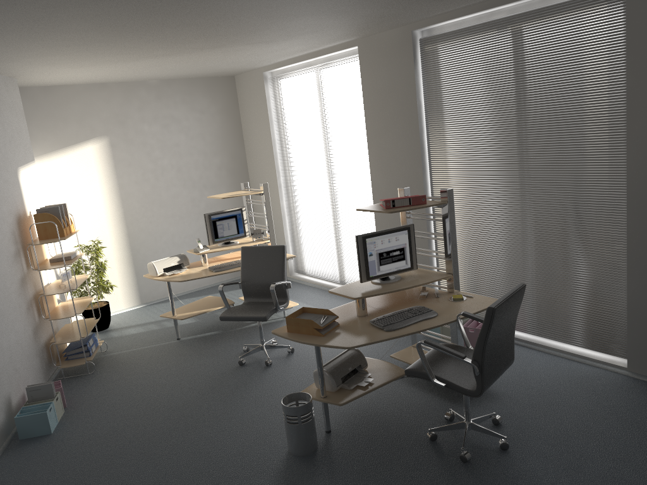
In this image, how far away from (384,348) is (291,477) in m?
2.04

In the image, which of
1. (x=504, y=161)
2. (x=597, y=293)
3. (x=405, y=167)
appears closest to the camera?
(x=597, y=293)

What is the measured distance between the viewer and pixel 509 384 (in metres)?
4.41

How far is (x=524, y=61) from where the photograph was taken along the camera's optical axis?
15.0 feet

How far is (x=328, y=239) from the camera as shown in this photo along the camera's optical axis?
24.0 feet

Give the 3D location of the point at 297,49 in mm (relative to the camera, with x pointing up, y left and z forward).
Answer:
(2132, 283, 6188)

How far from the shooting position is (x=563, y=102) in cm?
437

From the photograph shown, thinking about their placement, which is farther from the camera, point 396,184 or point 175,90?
point 175,90

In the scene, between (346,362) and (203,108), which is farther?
(203,108)

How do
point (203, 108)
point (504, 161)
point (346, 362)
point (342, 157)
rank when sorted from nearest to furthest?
1. point (346, 362)
2. point (504, 161)
3. point (342, 157)
4. point (203, 108)

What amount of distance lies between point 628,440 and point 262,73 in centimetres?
605

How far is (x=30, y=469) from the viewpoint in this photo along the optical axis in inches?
158

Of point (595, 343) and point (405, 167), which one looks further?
point (405, 167)

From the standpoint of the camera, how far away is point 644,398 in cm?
399

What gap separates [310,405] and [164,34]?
3.03 meters

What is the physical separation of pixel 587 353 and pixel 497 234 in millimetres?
1258

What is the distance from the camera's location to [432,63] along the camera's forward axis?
17.4 feet

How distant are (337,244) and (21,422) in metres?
4.02

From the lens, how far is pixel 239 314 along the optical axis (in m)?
5.18

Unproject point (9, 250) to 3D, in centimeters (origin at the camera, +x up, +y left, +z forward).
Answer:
(-7, 283, 504)

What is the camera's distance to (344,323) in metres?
4.08

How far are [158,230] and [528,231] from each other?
4993 millimetres

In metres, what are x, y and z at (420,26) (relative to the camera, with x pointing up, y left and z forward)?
(2.02, -0.91, 5.25)
